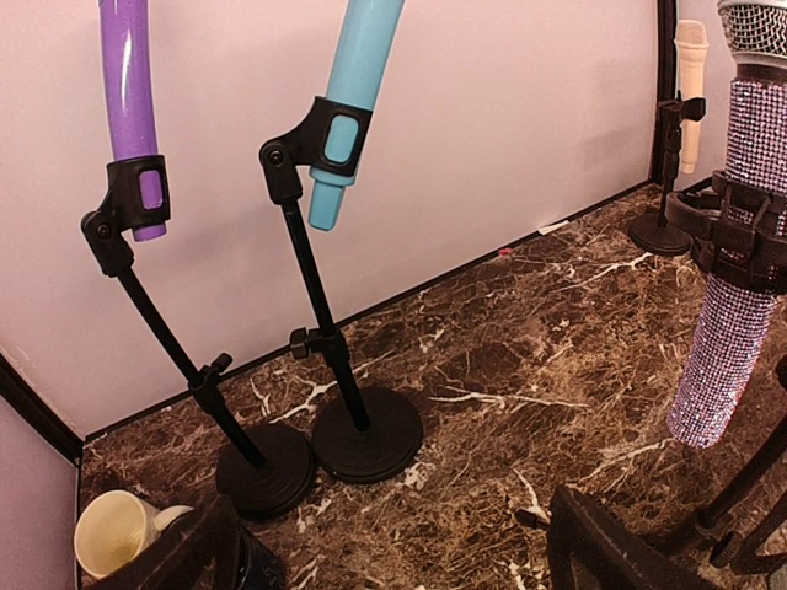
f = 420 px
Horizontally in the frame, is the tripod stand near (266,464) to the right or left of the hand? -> Left
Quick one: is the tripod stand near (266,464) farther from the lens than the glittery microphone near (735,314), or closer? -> Farther
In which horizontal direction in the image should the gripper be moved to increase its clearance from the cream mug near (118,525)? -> Right
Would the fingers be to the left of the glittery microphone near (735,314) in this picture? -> Yes
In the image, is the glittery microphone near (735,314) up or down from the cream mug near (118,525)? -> Up
